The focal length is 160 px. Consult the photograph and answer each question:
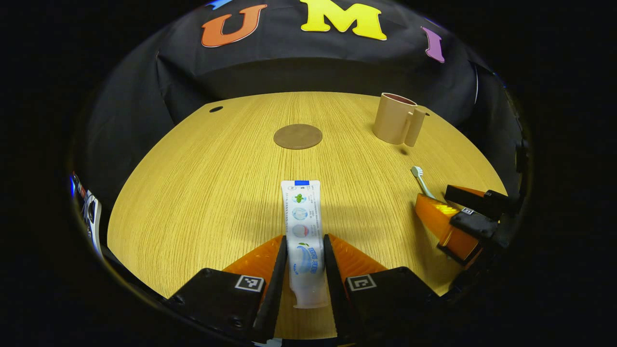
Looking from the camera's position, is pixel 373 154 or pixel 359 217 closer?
pixel 359 217

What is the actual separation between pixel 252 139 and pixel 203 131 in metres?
0.180

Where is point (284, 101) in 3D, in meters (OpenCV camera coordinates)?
(-0.071, -0.277, 0.440)

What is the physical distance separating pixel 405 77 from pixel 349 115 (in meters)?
0.452

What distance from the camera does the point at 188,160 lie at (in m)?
0.245

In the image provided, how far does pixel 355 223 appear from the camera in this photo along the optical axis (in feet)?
0.543

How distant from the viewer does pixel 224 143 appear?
0.277m

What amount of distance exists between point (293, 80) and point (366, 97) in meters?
0.299

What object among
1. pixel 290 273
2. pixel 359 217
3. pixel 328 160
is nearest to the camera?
pixel 290 273

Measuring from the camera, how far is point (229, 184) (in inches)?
8.08

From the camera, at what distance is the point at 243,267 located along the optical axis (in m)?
0.083

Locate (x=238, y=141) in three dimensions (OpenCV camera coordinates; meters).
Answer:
(-0.137, -0.082, 0.280)

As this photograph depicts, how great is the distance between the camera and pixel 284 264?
9.9 centimetres

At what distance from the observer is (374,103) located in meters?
0.456

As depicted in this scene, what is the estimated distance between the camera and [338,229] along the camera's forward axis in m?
0.161

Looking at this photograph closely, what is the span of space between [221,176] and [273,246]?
157 millimetres

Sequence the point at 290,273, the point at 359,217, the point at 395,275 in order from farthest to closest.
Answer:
the point at 359,217
the point at 290,273
the point at 395,275

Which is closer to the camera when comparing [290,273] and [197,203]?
[290,273]

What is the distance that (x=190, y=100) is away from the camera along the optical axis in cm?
45.8

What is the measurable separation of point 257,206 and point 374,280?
0.518ft

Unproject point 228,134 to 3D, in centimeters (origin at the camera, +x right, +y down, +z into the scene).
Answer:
(-17.5, -11.0, 30.3)

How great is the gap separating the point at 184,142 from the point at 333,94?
53.3 cm

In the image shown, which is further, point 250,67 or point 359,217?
point 250,67
